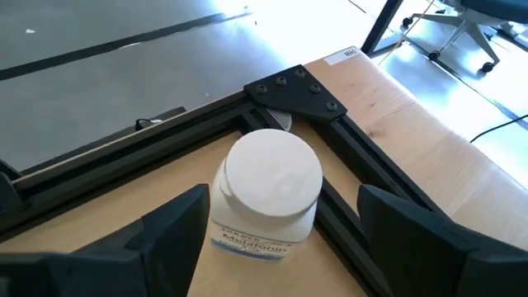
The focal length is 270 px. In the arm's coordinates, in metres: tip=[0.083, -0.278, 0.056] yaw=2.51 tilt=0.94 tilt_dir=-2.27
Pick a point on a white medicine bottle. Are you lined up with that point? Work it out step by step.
White medicine bottle: pixel (268, 198)
Going straight down, the gripper lands at: (290, 194)
Offset right in the picture ≈ -0.010 m
Offset up in the picture ≈ -0.006 m
Picture right, in the arm's axes = (cos(yaw), sin(yaw)) = (cos(2.51), sin(2.51)) = (-0.807, 0.590)
Picture up, in the arm's axes = (-sin(yaw), cos(yaw)) = (-0.590, -0.807)
Move = offset right × picture right + offset up × picture up = -0.010 × (-0.807, 0.590) + (-0.006) × (-0.590, -0.807) = (0.012, -0.001) m
Target = tip + move = (0.083, -0.278) + (0.012, -0.001) = (0.095, -0.279) m
Distance to move = √(0.012² + (-0.001)²) = 0.012 m
Lined up (within 0.02 m)? 0.012 < 0.02, so yes
